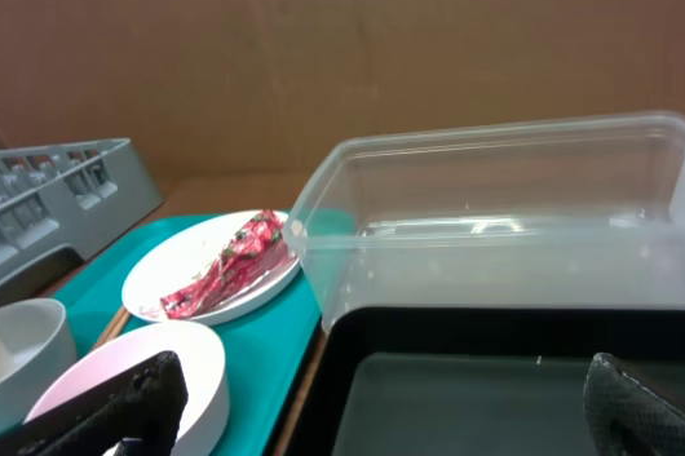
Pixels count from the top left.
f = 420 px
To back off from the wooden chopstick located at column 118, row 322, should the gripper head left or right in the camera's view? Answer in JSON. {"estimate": "right"}
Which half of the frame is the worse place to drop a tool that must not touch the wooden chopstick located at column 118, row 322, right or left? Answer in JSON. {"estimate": "left"}
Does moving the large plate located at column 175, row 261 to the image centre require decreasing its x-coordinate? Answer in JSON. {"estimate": "no"}
